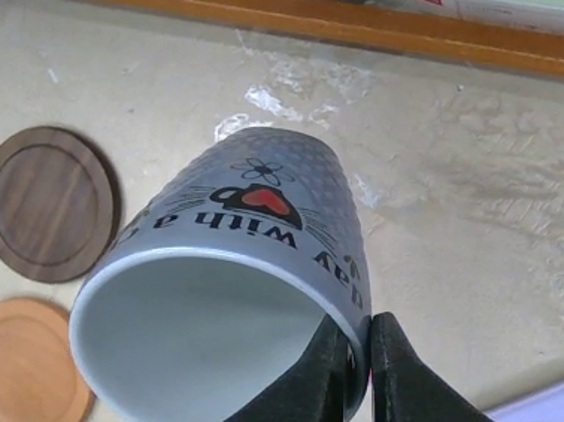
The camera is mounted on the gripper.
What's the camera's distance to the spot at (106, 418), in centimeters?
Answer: 35.5 centimeters
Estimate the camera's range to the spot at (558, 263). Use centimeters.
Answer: 27.5 centimeters
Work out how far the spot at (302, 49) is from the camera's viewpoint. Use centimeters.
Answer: 31.7 centimeters
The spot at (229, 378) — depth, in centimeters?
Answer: 16.6 centimeters
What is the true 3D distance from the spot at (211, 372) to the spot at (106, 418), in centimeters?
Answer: 22.2 centimeters
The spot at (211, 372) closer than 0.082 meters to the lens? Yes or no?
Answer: No
